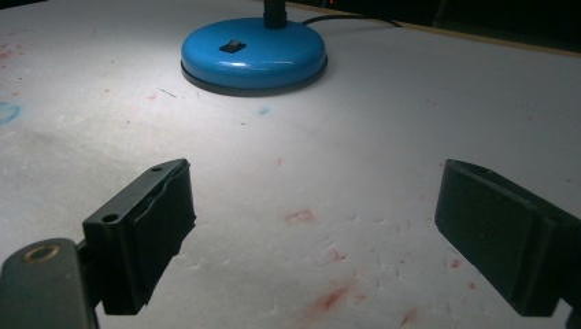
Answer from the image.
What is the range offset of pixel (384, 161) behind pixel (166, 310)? 2.9 inches
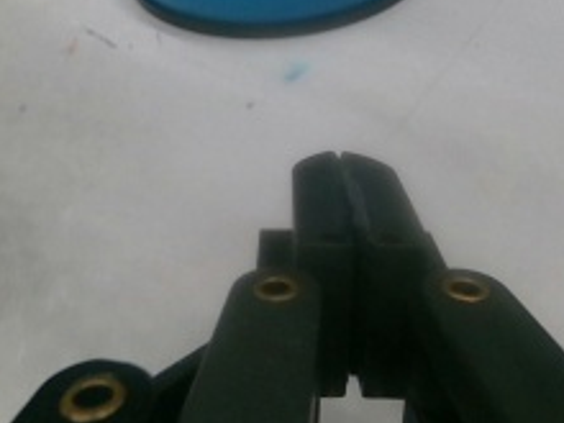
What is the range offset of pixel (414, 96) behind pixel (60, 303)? 1.6 inches
